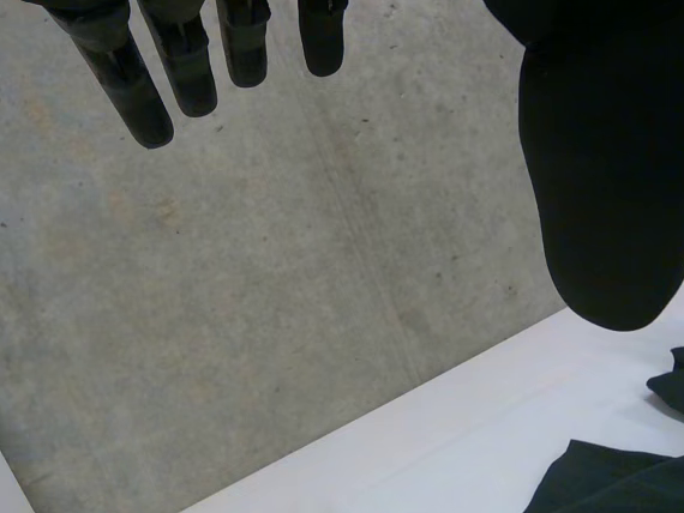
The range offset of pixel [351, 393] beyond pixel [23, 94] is 14.3 cm.
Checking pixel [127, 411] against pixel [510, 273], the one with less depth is pixel [127, 411].
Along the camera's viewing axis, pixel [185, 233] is 67.0 cm out.
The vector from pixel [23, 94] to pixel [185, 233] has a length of 27.2 cm.
